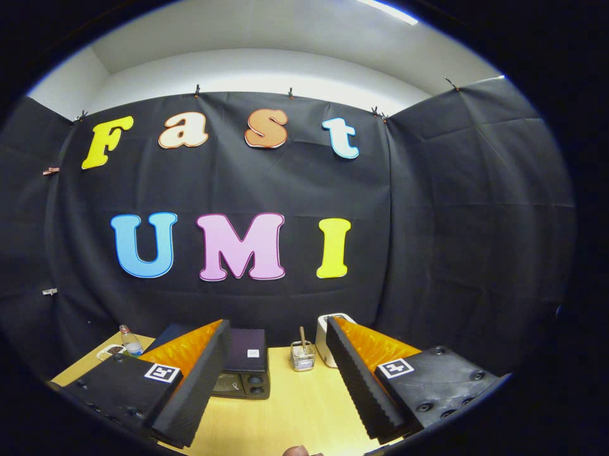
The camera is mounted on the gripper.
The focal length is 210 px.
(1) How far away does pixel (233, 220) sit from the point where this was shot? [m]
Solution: 0.805 metres.
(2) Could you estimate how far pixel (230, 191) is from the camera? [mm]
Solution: 811 millimetres.
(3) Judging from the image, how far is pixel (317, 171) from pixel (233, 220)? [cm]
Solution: 45.4 centimetres.
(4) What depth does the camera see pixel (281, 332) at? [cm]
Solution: 81.6 centimetres.
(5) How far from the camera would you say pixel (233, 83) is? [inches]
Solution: 35.6 inches.
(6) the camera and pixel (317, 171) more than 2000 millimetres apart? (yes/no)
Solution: No.
